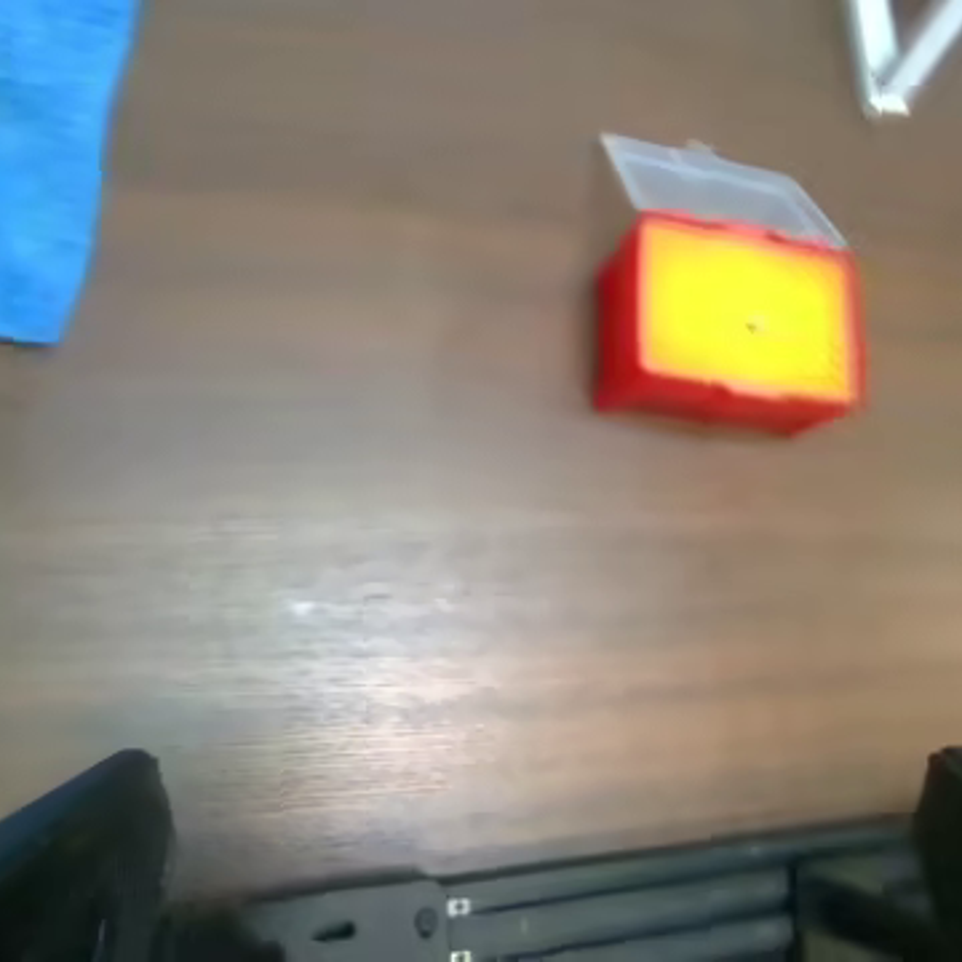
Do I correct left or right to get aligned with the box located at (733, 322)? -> Horizontally, the box located at (733, 322) is offset from the gripper to the right.
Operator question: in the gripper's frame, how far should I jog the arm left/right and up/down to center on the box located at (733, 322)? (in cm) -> The alignment correction needed for the box located at (733, 322) in the tool frame is 8.1 centimeters to the right and 4.4 centimeters down.
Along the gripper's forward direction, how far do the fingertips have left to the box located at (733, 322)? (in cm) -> The approach-axis offset between the TCP and the box located at (733, 322) is 34.8 centimeters.
